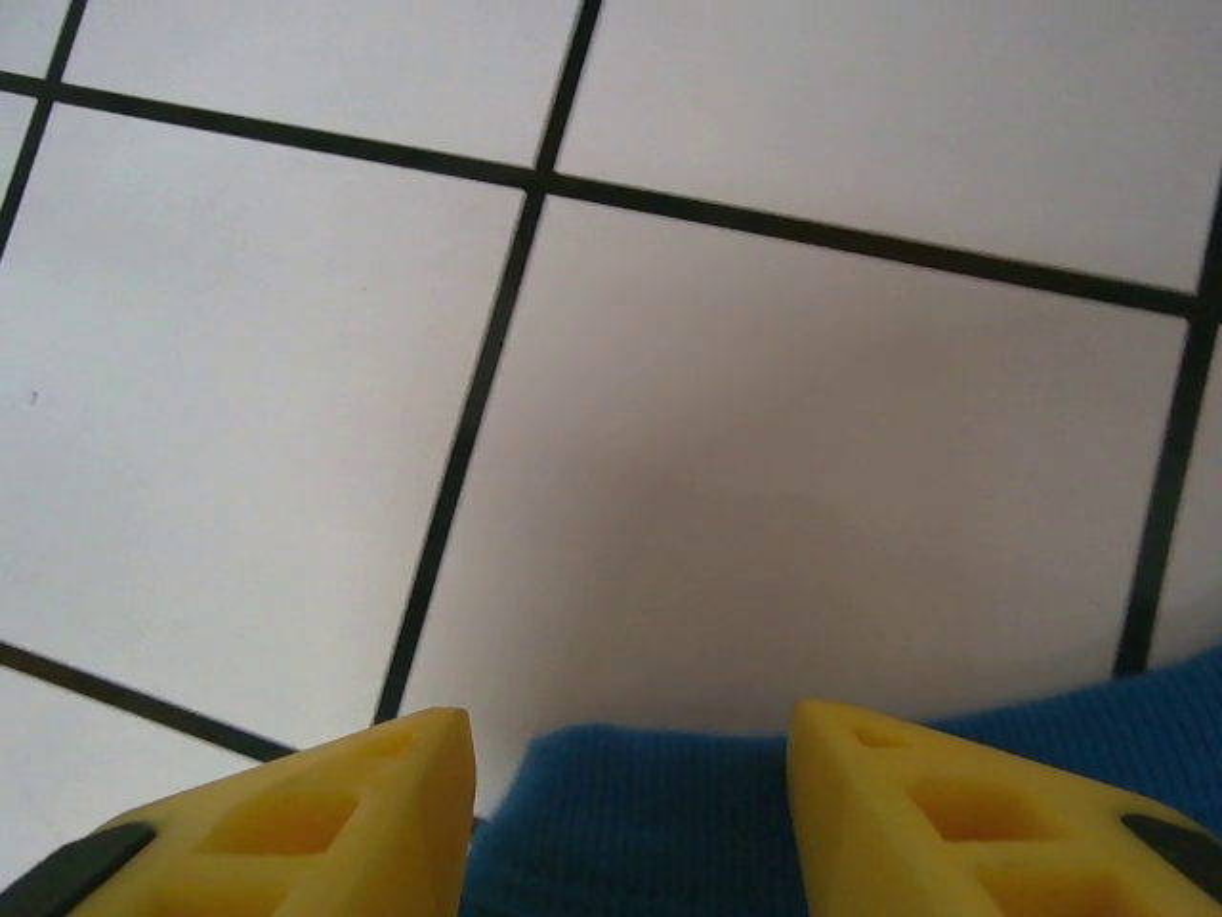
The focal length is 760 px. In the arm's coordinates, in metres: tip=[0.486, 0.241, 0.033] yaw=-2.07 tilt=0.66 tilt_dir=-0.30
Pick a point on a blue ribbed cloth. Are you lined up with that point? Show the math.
Blue ribbed cloth: at (621, 822)
Spot straight below the gripper: (644, 723)
Gap right in the picture ≈ -0.004 m
Gap up in the picture ≈ -0.014 m
Picture right, in the arm's axes = (cos(yaw), sin(yaw)) = (cos(-2.07), sin(-2.07)) = (-0.479, -0.878)
Picture up, in the arm's axes = (-sin(yaw), cos(yaw)) = (0.878, -0.479)
Move = gap right × picture right + gap up × picture up = -0.004 × (-0.479, -0.878) + (-0.014) × (0.878, -0.479) = (-0.010, 0.010) m
Target = tip + move = (0.486, 0.241) + (-0.010, 0.010) = (0.476, 0.251) m
Length of the move = √((-0.010)² + 0.010²) = 0.014 m
Lined up (within 0.02 m)? 0.014 < 0.02, so yes
